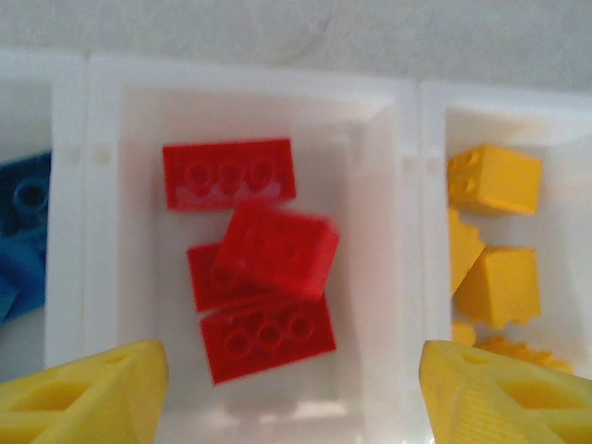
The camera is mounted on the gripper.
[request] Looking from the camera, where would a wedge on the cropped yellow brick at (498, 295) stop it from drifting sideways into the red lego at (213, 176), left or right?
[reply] left
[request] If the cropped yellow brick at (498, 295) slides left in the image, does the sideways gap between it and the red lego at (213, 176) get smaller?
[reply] yes
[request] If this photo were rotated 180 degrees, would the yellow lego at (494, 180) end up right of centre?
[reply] no
